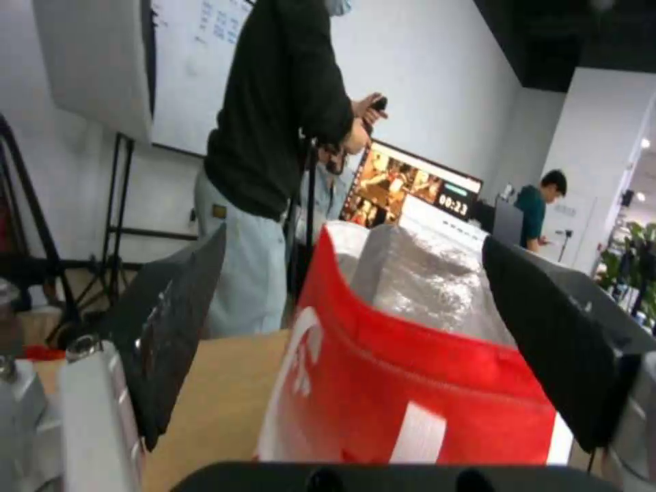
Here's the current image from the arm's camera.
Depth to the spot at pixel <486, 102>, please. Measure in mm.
Depth: 5157 mm.
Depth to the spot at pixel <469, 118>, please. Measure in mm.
Depth: 4968 mm.
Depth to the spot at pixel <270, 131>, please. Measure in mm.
Depth: 1063 mm.
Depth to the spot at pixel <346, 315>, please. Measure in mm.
Depth: 233 mm.
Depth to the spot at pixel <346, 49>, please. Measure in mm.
Depth: 3228 mm.
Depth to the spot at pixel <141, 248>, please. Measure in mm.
Depth: 2516 mm.
